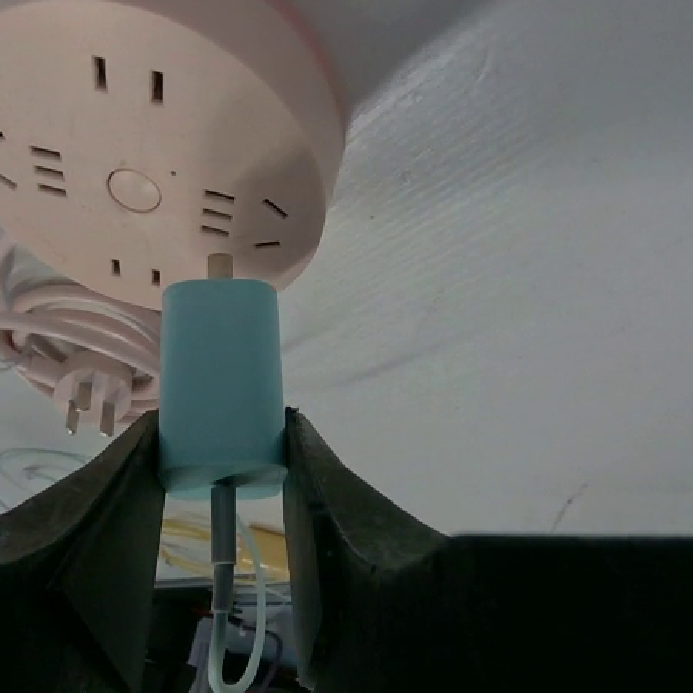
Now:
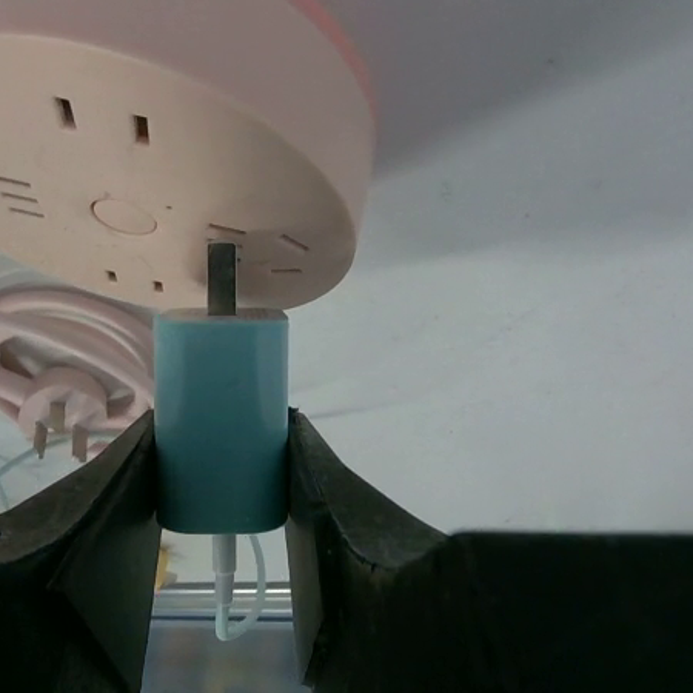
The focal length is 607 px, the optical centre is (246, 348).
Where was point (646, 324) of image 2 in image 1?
[566, 283]
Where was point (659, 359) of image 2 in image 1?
[611, 312]
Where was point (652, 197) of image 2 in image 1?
[471, 176]
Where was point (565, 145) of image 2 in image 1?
[359, 158]
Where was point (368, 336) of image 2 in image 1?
[324, 340]
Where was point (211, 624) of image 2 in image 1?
hidden
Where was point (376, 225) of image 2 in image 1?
hidden
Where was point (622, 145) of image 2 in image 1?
[407, 144]
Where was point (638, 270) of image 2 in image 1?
[514, 238]
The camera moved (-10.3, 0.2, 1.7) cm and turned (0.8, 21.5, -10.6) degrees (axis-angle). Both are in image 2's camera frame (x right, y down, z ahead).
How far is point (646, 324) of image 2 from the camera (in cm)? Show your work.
Match in image 1: (566, 283)
Lens distortion: small
Corrected for the turn = (566, 283) rotated by (-0.8, -21.5, 10.6) degrees = (319, 332)
Disparity in x = 319 − 646 = -327 px
Pixels from centre = 319 − 246 = 73 px
Depth = (focal length × move right − pixels from centre × move ahead) ÷ disparity = (607 × (-10.3) − 73 × 1.7) ÷ (-327) = (-6252.1 − 124.1) ÷ (-327) = -6376.2 ÷ (-327) = 19.5 cm
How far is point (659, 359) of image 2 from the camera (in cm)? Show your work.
Match in image 1: (611, 312)
Lens distortion: small
Corrected for the turn = (611, 312) rotated by (-0.8, -21.5, 10.6) degrees = (348, 364)
Disparity in x = 348 − 659 = -311 px
Pixels from centre = 348 − 246 = 102 px
Depth = (focal length × move right − pixels from centre × move ahead) ÷ disparity = (607 × (-10.3) − 102 × 1.7) ÷ (-311) = (-6252.1 − 173.4) ÷ (-311) = -6425.5 ÷ (-311) = 20.7 cm
